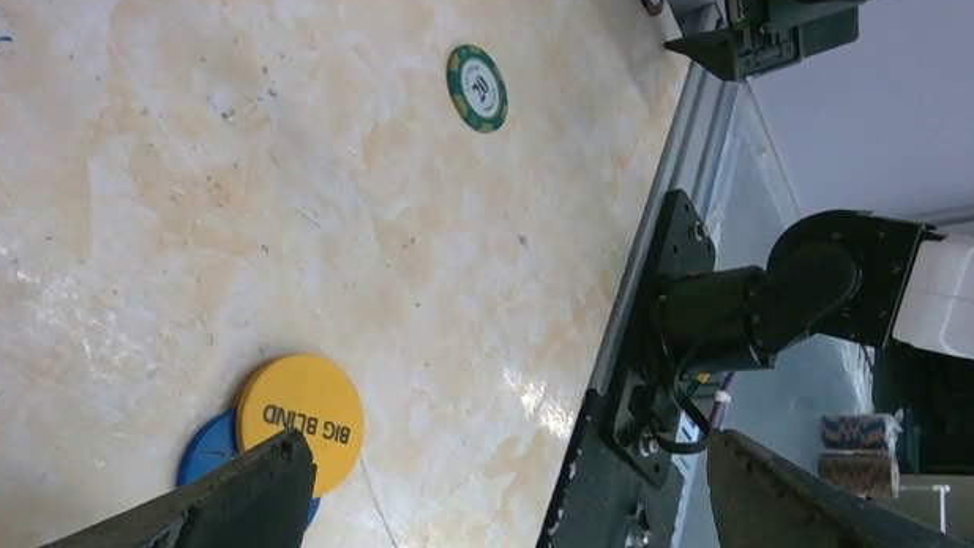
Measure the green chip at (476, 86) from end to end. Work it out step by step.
True size ≈ 4.0 cm
Edge pixels: (465, 44), (488, 131)
Size in pixels = √((488 − 465)² + (131 − 44)²) = 90 px
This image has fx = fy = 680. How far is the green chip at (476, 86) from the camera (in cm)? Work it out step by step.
Distance from the camera = focal length × true size / size in pixels = 680 × 4.0 / 90 = 30.2 cm
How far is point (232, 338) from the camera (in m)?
0.214
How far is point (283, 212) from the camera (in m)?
0.232
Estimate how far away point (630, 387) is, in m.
0.391
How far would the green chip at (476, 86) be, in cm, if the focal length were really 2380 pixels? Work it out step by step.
Distance from the camera = focal length × true size / size in pixels = 2380 × 4.0 / 90 = 105.8 cm
